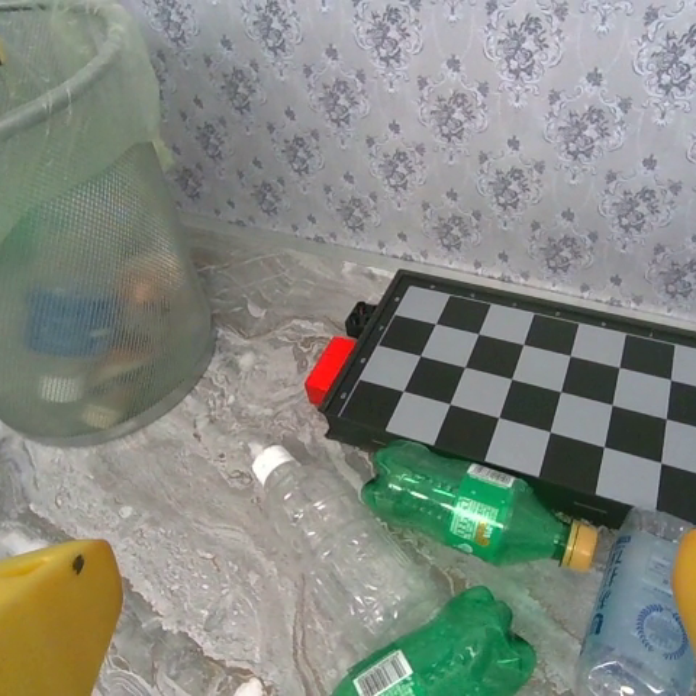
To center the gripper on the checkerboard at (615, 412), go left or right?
right
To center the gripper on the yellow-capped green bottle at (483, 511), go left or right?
right
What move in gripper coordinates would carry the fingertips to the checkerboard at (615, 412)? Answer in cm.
right by 17.3 centimeters, down by 15.7 centimeters, forward by 30.1 centimeters
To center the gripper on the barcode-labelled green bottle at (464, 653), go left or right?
right
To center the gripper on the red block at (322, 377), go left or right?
left
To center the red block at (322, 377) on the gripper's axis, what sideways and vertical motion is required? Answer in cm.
left by 5.8 centimeters, down by 16.1 centimeters
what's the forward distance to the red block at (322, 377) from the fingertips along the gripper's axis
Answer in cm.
36.5 centimeters
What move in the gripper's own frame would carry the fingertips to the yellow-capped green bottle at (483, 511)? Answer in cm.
right by 6.1 centimeters, down by 18.2 centimeters, forward by 22.0 centimeters
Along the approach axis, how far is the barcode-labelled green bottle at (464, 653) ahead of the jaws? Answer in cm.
14.4 centimeters
